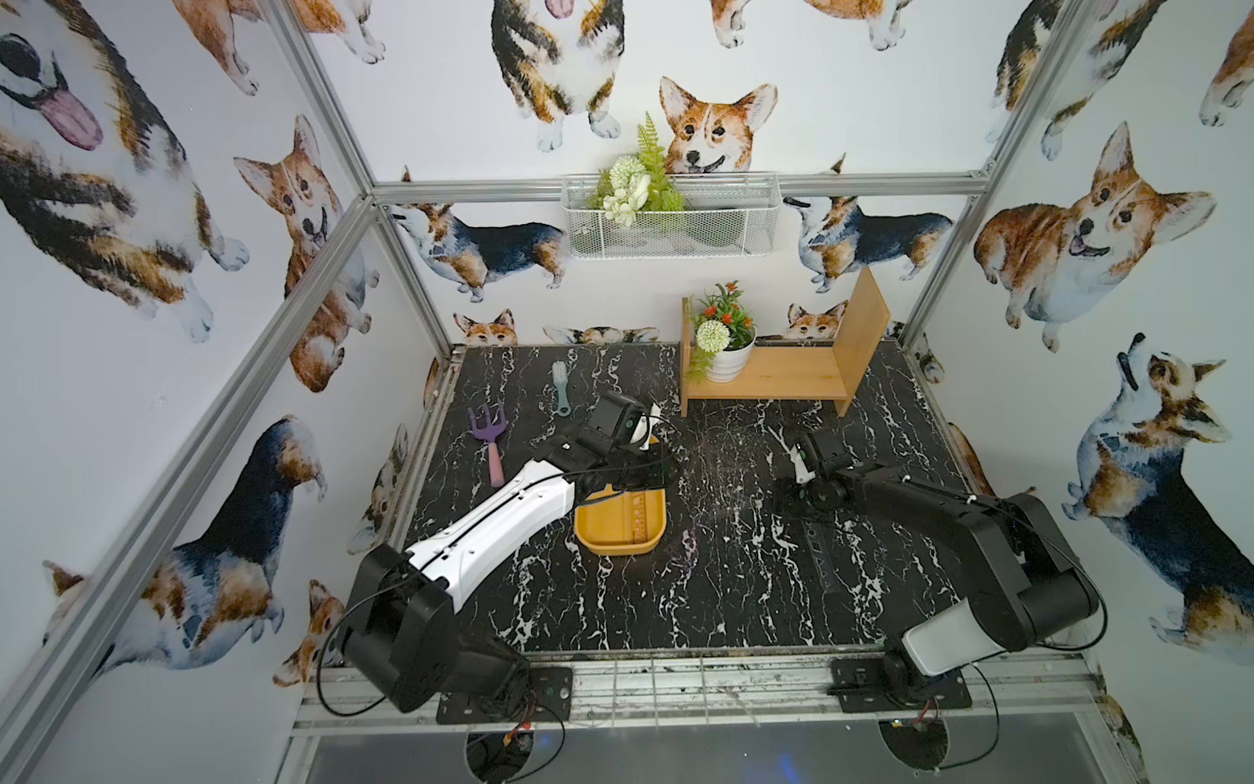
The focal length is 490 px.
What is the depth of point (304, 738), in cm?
72.3
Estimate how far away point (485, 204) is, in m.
0.979
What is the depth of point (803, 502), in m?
0.826
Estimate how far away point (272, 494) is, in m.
0.698
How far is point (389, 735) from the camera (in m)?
0.734
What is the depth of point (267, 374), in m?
0.653
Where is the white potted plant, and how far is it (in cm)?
(729, 363), 98.8 cm
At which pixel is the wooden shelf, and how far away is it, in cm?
(773, 372), 107.9 cm
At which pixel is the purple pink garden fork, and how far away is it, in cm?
(490, 428), 108.1 cm
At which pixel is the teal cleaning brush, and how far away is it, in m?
(560, 370), 1.179 m
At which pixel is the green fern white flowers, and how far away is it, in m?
(633, 185), 0.802 m
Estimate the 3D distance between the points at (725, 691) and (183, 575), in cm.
73.2
